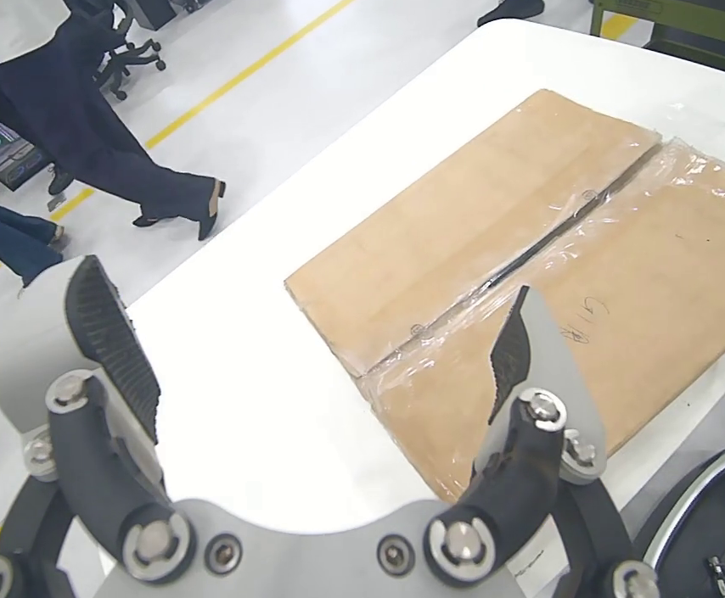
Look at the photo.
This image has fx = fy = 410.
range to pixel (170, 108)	218.0 cm
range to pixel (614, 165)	32.3 cm
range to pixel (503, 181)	34.4 cm
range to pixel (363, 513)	39.8 cm
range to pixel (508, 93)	63.1 cm
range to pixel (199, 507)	6.3 cm
